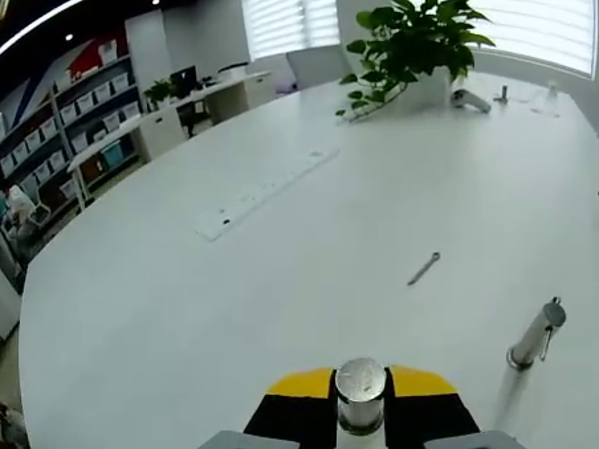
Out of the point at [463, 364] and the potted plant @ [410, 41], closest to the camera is the point at [463, 364].
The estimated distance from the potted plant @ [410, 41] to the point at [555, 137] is 0.46 m.
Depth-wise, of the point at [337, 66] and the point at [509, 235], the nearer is the point at [509, 235].
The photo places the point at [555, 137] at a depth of 0.46 m.
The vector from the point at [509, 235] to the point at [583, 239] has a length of 0.12 m.
